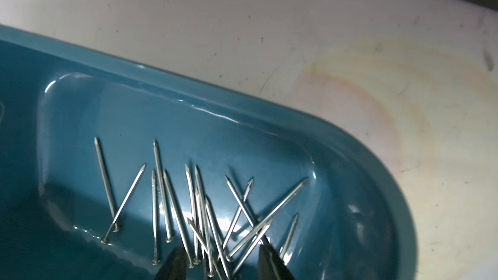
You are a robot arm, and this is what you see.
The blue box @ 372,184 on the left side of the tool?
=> No.
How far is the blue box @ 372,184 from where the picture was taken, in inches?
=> 2.5in.
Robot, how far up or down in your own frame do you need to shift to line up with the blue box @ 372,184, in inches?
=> 1.9in up.
